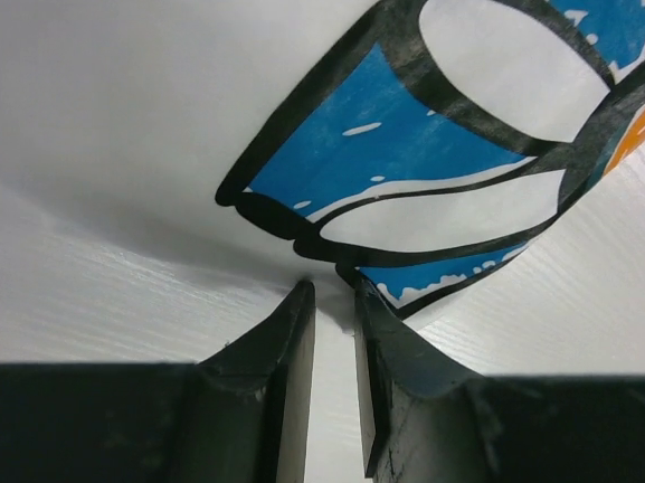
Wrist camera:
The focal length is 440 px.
Is the camera more than 7.1 cm away from the spot at (245, 329)?
Answer:
Yes.
Camera-to-spot at (263, 24) range? In centimetres, please. Reply in plain English.
Answer:
Depth: 10.7 cm.
Depth to the spot at (290, 301), please. In centimetres, please. Reply in plain English.
Answer:
It's roughly 12.1 cm from the lens.
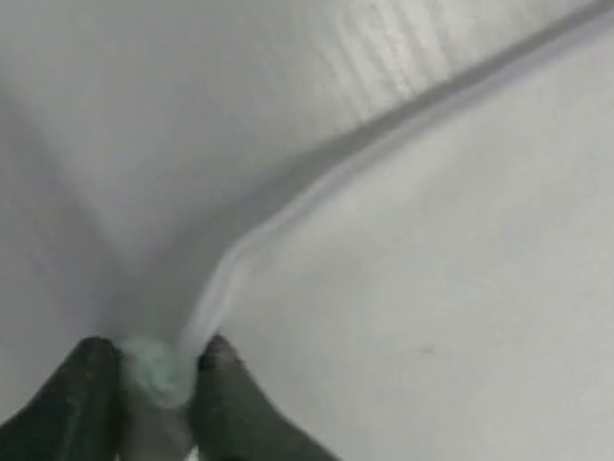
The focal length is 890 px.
Is the camera more than 33 cm away from the spot at (30, 201)?
Answer:
No.
Camera-to-spot at (555, 252) range? In centimetres, please. Reply in plain English.
Answer:
Depth: 14.7 cm.
Depth to the spot at (539, 352), please. In centimetres, please. Reply in plain English.
Answer:
It's roughly 15.5 cm from the lens.
